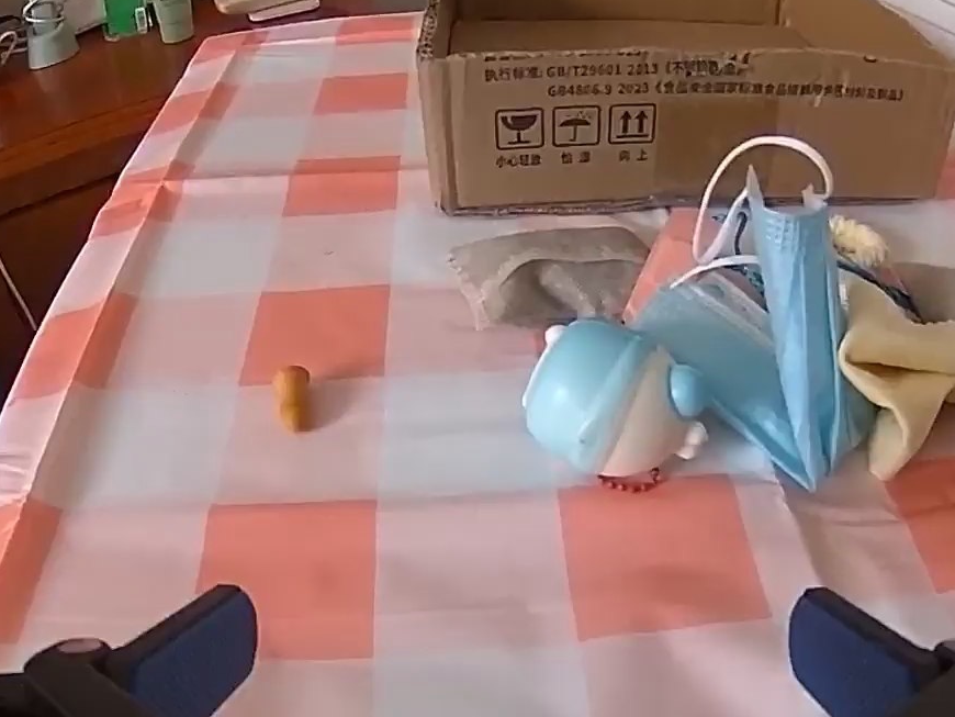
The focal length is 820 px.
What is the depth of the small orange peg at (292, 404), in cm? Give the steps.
Actual span ≈ 2.4 cm
Opposite edges: (291, 364), (294, 433)
Span in the image = √((294 - 291)² + (433 - 364)²) = 69 px
Distance from the camera = focal length · actual span / span in the image = 820 · 2.4 / 69 = 28.5 cm
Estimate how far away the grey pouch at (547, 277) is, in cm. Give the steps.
Actual span ≈ 7.2 cm
Opposite edges: (460, 292), (644, 262)
Span in the image = √((644 - 460)² + (292 - 262)²) = 186 px
Distance from the camera = focal length · actual span / span in the image = 820 · 7.2 / 186 = 31.7 cm
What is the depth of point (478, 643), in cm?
21.7
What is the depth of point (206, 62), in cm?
52.2
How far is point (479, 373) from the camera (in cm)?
29.5
